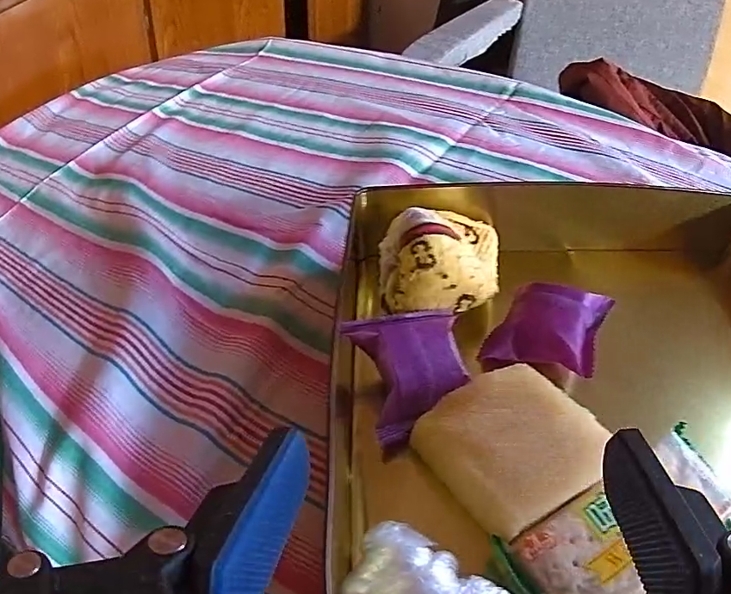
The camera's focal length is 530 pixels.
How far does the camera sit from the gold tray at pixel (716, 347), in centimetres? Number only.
25.8

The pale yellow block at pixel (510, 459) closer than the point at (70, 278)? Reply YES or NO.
YES

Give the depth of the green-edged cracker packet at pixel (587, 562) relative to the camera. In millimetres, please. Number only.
163

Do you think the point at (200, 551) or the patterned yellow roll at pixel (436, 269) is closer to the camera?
point at (200, 551)

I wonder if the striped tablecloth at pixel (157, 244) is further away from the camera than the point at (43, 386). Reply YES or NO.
YES

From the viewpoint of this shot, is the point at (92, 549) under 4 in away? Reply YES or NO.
NO

